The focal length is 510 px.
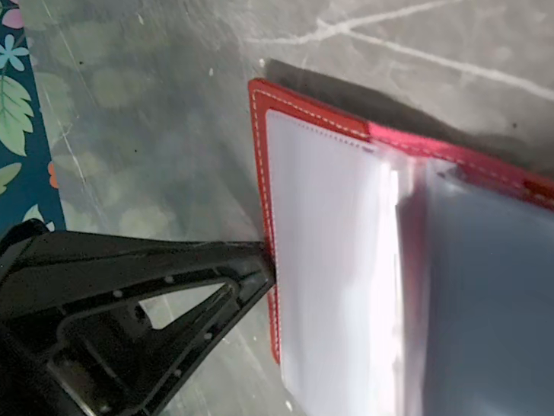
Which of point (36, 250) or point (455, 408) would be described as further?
point (36, 250)

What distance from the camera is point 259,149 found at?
0.176 meters

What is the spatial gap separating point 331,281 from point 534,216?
0.249 feet

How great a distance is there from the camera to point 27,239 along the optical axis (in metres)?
0.198

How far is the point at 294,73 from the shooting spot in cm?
15.3

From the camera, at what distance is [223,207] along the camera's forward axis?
0.727ft

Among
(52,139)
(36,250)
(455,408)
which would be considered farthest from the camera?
(52,139)

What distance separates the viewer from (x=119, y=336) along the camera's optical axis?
7.56 inches

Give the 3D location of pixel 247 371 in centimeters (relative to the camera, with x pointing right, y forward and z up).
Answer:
(-1.1, 24.5, -7.0)

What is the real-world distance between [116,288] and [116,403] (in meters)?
0.039

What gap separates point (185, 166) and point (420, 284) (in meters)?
0.153

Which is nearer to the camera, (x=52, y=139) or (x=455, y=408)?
(x=455, y=408)

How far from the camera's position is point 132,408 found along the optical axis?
18.5 cm

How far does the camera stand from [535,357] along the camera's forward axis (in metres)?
0.094

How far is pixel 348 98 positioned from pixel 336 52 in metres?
0.012

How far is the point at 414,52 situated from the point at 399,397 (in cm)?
8.1

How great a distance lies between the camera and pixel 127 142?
32.2cm

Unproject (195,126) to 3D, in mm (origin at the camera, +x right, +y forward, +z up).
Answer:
(-31, 226, 32)

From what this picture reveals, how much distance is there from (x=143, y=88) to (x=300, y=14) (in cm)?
14.6

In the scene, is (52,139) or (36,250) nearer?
(36,250)

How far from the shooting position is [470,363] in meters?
0.110

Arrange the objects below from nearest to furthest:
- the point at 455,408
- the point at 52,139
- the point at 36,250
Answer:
1. the point at 455,408
2. the point at 36,250
3. the point at 52,139

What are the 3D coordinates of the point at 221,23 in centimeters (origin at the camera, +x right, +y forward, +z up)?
(-1.7, 18.6, 6.0)
